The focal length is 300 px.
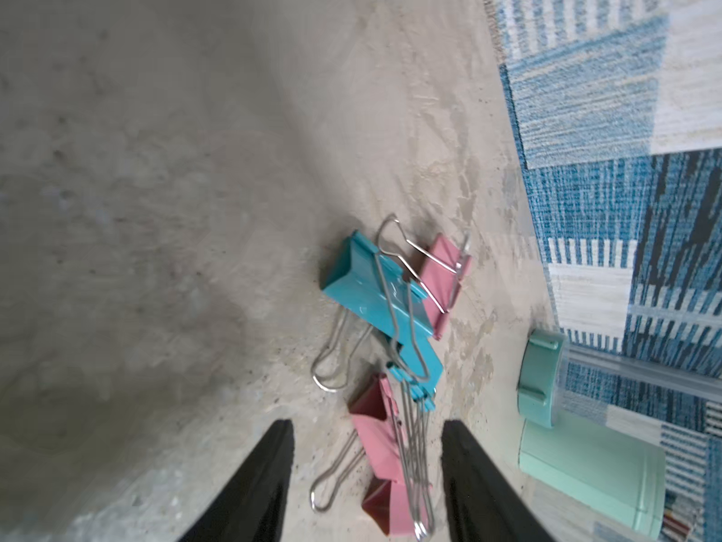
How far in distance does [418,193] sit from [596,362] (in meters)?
0.753

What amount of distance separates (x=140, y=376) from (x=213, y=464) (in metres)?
0.039

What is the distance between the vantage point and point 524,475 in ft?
1.645

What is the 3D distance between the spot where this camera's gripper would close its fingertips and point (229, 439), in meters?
0.048

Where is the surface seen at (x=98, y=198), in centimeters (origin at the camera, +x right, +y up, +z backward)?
(-6.2, 1.6, -7.3)

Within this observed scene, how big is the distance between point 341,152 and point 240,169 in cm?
4.5

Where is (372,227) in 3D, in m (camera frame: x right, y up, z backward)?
(0.005, 0.020, -0.145)

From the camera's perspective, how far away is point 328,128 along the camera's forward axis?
11.9 centimetres

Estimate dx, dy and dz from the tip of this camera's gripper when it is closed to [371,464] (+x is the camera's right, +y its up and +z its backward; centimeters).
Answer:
(0.2, -5.0, -7.0)

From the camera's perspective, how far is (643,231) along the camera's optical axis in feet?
1.194

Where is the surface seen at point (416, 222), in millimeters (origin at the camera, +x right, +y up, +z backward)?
(32, 26, -173)

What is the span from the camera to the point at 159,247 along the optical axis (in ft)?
0.272

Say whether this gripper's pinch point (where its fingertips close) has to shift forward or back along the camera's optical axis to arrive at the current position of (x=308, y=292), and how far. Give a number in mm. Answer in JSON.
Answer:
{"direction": "forward", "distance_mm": 25}

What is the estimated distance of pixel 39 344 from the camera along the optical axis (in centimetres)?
6.9

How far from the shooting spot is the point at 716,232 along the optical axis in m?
0.325

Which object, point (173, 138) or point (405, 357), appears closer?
point (173, 138)

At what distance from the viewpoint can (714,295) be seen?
40.4 centimetres

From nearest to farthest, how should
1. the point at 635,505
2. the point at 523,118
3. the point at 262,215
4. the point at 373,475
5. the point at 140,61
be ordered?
the point at 140,61
the point at 262,215
the point at 373,475
the point at 523,118
the point at 635,505

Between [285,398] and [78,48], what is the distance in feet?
0.364

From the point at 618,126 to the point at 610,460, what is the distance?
38.9cm

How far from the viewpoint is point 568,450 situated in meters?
0.421

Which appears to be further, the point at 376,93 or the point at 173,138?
the point at 376,93

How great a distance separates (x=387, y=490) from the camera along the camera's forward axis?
16.3 centimetres

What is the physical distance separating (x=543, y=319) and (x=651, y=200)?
0.212 metres

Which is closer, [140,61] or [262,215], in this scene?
[140,61]

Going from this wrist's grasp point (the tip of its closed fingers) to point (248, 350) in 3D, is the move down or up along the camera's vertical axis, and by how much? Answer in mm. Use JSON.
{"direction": "up", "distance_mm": 23}

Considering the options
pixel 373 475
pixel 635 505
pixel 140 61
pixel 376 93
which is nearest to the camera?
pixel 140 61
